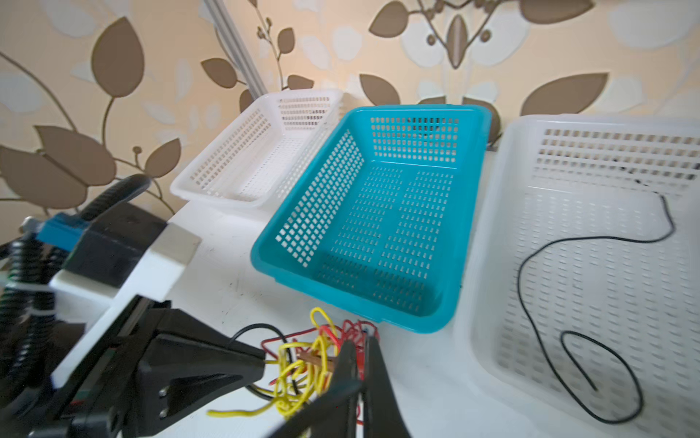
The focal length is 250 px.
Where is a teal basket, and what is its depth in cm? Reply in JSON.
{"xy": [363, 241], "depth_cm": 42.0}
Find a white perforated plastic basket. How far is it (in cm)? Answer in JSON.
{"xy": [246, 171], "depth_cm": 62.0}
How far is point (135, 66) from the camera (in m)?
0.54
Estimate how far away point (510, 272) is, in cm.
32.4
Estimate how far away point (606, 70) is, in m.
0.35
